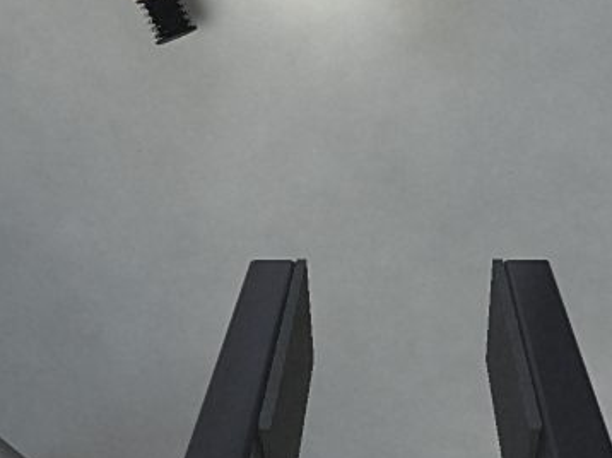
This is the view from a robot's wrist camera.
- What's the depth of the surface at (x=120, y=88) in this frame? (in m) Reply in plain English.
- I'd estimate 0.451 meters.
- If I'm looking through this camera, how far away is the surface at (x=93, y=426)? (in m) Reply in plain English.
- Approximately 0.586 meters.
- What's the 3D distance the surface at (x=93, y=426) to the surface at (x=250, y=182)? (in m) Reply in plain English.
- I'd say 0.255 meters.
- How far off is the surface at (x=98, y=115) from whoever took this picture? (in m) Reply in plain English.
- It's roughly 0.462 meters from the lens.
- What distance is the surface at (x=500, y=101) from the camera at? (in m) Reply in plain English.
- 0.413 meters or so.
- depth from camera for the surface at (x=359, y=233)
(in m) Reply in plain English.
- 0.470 meters.
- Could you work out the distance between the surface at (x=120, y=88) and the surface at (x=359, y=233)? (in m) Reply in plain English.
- ~0.178 meters
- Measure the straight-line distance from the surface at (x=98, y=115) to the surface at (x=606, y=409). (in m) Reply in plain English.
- The distance is about 0.410 meters.
